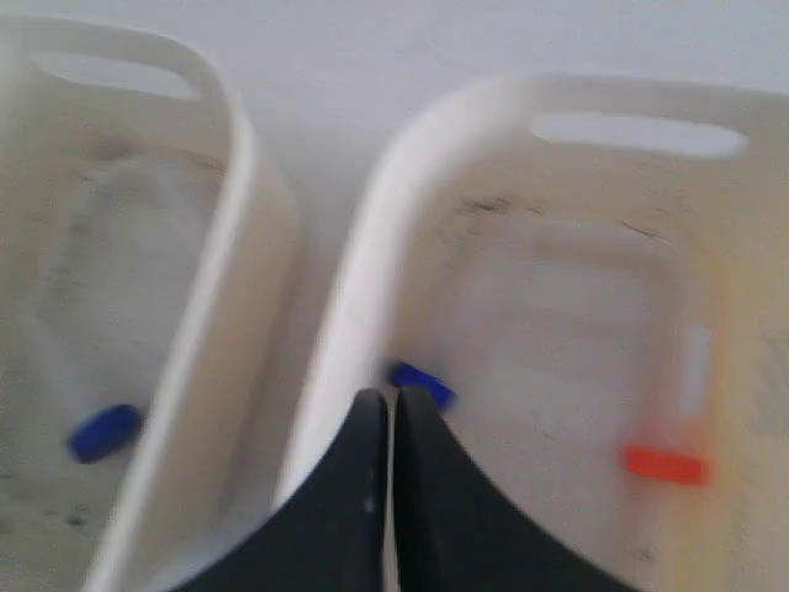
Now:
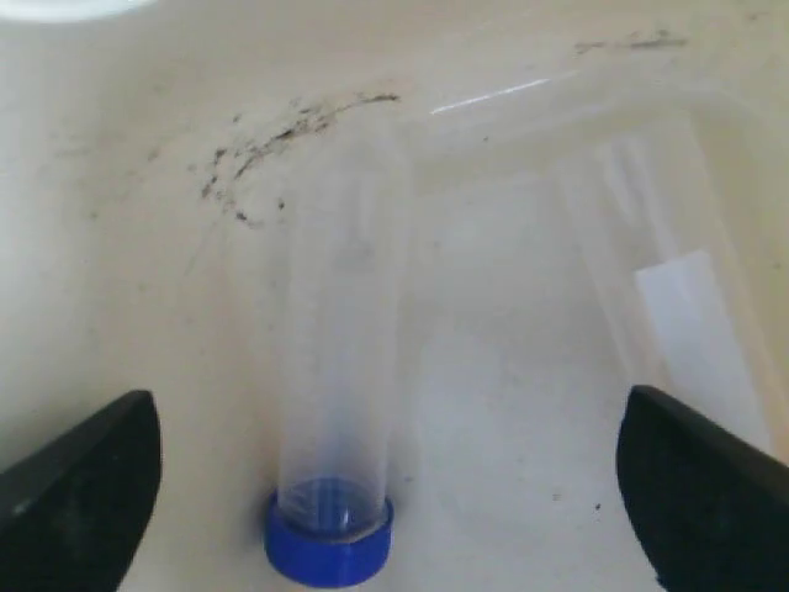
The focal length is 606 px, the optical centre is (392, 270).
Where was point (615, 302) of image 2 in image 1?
[511, 311]
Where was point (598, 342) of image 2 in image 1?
[502, 329]
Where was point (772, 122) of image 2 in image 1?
[576, 244]
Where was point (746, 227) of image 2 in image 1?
[565, 284]
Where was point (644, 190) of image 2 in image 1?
[526, 264]
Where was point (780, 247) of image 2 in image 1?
[578, 294]
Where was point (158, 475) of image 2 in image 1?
on the gripper
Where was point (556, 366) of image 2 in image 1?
[482, 339]
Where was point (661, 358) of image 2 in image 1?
[529, 338]
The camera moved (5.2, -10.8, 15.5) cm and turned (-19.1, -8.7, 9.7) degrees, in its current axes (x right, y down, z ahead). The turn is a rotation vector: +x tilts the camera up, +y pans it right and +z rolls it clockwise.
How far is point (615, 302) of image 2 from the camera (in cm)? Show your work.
Match in image 1: (511, 311)
Lens distortion: small
Without the rotation = (511, 311) rotated by (19.1, 8.7, -9.7) degrees = (605, 71)
Parallax in y = 71 - 302 = -231 px
Pixels from centre = 71 - 270 = -199 px
Depth = (focal length * move down - pixels from centre * move ahead) / parallax = (606 * (-10.8) - (-199) * 15.5) / (-231) = (-6544.8 - (-3084.5)) / (-231) = -3460.3 / (-231) = 15.0 cm
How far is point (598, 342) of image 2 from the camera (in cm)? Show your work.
Match in image 1: (502, 329)
Lens distortion: small
Without the rotation = (502, 329) rotated by (19.1, 8.7, -9.7) degrees = (597, 93)
Parallax in y = 93 - 342 = -249 px
Pixels from centre = 93 - 270 = -177 px
Depth = (focal length * move down - pixels from centre * move ahead) / parallax = (606 * (-10.8) - (-177) * 15.5) / (-249) = (-6544.8 - (-2743.5)) / (-249) = -3801.3 / (-249) = 15.3 cm
